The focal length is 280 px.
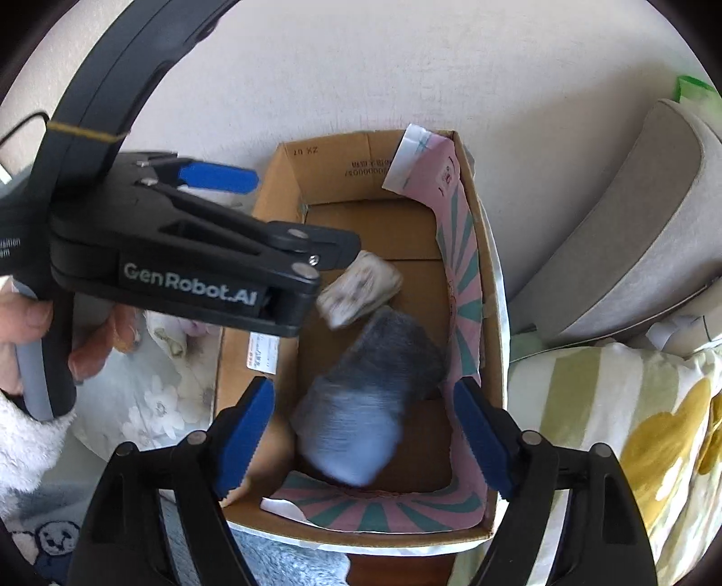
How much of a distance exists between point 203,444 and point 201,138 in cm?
34.4

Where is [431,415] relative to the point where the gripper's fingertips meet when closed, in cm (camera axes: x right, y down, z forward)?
(5.5, 5.1, 7.4)

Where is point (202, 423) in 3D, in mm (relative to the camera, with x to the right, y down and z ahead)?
(-167, 124, 237)

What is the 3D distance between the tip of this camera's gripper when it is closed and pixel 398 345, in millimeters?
68

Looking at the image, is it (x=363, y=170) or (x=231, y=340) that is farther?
(x=363, y=170)

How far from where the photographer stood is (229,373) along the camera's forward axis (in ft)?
0.518

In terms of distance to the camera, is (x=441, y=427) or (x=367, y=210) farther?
(x=367, y=210)

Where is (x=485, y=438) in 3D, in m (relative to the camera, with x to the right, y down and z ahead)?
(0.041, 0.044, 0.078)

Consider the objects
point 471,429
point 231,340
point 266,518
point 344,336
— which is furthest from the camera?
point 344,336

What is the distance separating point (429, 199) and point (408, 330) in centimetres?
13.4

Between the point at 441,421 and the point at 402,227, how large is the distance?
0.609 ft

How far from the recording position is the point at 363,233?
0.274 meters

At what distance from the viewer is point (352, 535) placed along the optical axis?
0.111 metres

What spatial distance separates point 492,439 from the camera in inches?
2.88

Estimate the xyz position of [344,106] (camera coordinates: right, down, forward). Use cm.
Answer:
(-1.6, -18.8, 21.3)

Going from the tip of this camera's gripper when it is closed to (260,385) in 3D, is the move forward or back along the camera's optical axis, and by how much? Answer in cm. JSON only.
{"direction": "back", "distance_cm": 2.9}

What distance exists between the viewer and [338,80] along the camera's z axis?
185 millimetres

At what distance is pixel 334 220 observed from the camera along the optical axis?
0.286 m

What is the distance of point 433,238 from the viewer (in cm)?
26.0

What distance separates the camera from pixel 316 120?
9.06 inches

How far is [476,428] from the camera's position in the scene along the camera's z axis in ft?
0.279

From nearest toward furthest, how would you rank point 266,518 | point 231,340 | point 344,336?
point 266,518 → point 231,340 → point 344,336

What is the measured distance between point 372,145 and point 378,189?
55 mm

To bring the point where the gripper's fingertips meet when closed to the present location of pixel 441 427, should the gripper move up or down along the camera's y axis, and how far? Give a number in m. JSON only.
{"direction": "down", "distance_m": 0.060}

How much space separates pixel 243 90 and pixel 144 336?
12.77 inches

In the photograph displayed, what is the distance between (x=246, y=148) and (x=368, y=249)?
19.5cm

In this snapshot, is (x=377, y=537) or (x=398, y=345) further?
(x=398, y=345)
